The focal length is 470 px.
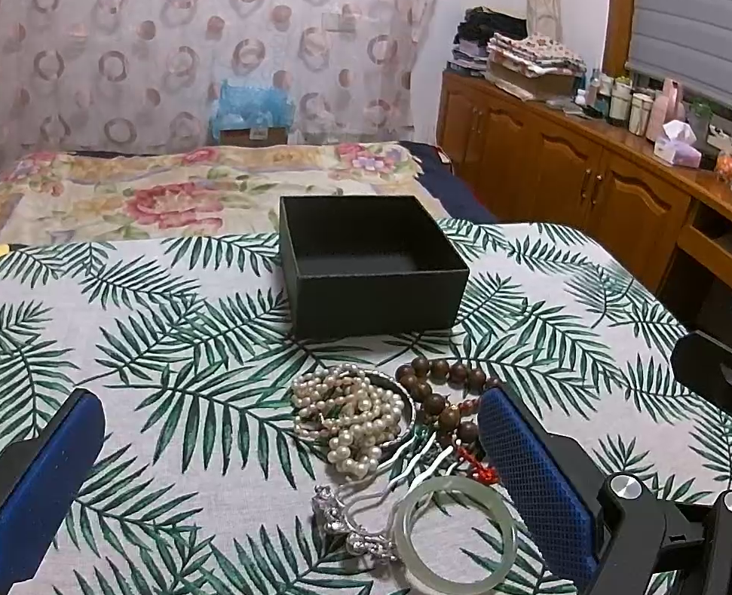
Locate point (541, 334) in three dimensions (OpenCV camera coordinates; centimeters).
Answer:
(15.2, 3.3, 38.0)

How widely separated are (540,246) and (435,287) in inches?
9.20

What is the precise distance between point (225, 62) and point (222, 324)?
1.953 m

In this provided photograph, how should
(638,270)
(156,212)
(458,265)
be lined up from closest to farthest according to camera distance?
(458,265), (156,212), (638,270)

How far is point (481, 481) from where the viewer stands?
0.826 ft

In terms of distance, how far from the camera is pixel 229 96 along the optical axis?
1948 mm

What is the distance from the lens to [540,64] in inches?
62.09

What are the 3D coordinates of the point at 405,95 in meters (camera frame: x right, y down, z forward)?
(0.225, -1.001, 2.171)

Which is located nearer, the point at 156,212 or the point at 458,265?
the point at 458,265

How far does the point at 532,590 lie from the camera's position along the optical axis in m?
0.203

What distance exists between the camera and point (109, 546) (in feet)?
0.615

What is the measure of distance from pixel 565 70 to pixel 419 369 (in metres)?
1.813

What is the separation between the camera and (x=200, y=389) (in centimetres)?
28.7

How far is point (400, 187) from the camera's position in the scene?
1.383 m

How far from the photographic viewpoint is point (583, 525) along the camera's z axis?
6.9cm

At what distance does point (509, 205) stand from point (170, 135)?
1.583 metres

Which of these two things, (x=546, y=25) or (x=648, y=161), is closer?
(x=648, y=161)

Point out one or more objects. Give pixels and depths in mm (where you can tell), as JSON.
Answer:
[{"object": "open black box", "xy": [371, 274]}, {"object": "pale green jade bangle", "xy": [457, 539]}, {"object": "bundled pearl necklace", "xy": [351, 413]}, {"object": "silver ornament", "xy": [351, 524], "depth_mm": 226}, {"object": "palm-leaf cloth", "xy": [156, 320], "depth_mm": 333}]
